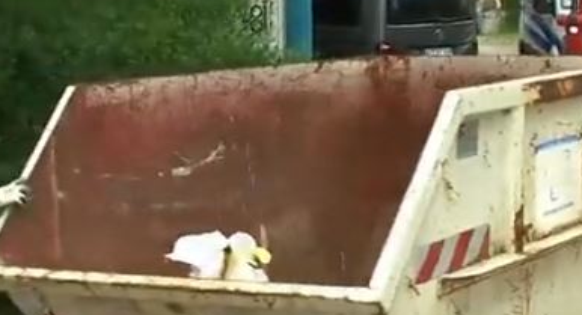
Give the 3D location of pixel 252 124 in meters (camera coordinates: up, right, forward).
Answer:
(0.15, -0.18, 7.36)

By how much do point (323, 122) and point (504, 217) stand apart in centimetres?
135

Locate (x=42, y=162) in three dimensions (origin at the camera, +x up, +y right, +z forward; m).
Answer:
(-0.02, -1.00, 6.46)

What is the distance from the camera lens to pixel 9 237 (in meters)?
6.31

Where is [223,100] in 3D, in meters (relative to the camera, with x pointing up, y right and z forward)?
(0.26, -0.31, 7.33)

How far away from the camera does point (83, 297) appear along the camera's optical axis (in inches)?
235

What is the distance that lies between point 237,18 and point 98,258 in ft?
13.0

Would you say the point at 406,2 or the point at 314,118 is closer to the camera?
the point at 314,118

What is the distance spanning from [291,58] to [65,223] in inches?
227

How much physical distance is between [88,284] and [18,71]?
9.20 feet

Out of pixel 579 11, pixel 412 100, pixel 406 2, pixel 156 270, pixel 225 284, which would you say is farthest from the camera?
pixel 406 2

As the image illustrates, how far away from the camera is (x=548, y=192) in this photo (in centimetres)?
681

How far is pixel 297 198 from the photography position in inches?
289

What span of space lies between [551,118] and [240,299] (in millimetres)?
1868

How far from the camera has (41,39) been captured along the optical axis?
27.6 ft

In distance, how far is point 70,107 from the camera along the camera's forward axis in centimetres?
667

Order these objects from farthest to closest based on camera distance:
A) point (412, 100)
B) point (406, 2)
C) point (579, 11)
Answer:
point (406, 2), point (579, 11), point (412, 100)

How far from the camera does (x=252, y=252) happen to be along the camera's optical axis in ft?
20.9

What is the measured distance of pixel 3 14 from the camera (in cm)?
824

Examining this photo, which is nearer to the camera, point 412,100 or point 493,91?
point 493,91

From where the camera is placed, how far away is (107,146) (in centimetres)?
678

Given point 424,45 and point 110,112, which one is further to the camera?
point 424,45

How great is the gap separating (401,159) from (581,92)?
92 cm
